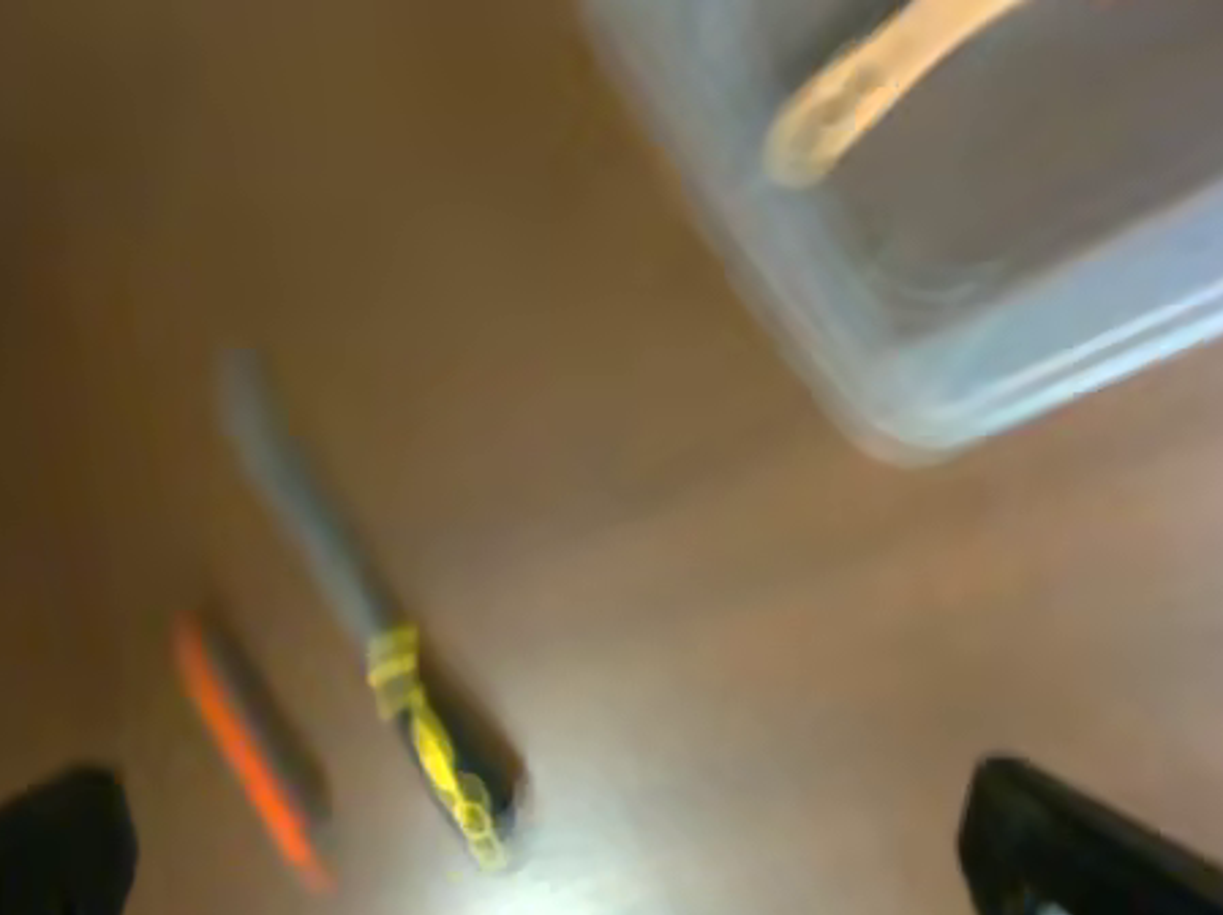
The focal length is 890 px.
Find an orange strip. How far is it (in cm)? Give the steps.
Location: (213, 703)
Opposite edges: (178, 635), (321, 891)
Size in the image = √((321 − 178)² + (891 − 635)²) = 293 px
Real size ≈ 15.6 cm
Depth = focal length × real size / size in the image = 890 × 15.6 / 293 = 47.4 cm
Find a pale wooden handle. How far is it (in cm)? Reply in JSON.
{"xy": [862, 83], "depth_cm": 29.4}
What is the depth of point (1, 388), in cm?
42.4
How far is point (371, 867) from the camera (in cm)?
45.3
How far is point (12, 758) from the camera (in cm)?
49.9
